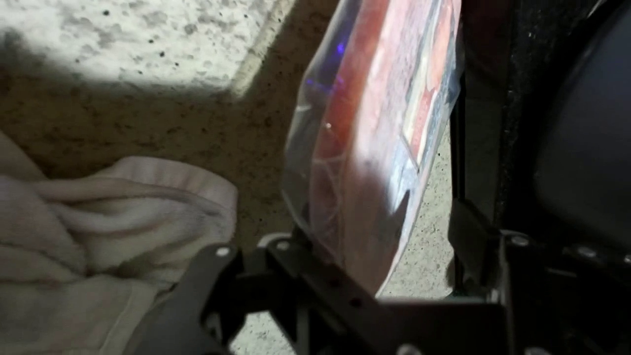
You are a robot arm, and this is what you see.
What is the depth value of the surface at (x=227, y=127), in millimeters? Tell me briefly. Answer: Measured from the camera, the surface at (x=227, y=127) is 208 mm away.
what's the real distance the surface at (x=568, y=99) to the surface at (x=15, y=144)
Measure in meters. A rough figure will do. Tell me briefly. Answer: Measured in 3D, the distance from the surface at (x=568, y=99) to the surface at (x=15, y=144) is 0.34 m.
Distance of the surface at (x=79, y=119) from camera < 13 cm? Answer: No.
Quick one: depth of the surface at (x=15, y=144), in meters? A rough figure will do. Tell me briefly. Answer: From the lens, the surface at (x=15, y=144) is about 0.16 m away.
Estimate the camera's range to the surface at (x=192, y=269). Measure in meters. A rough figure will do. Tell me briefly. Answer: Seen from the camera, the surface at (x=192, y=269) lies at a depth of 0.11 m.
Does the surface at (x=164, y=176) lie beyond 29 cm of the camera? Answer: No.
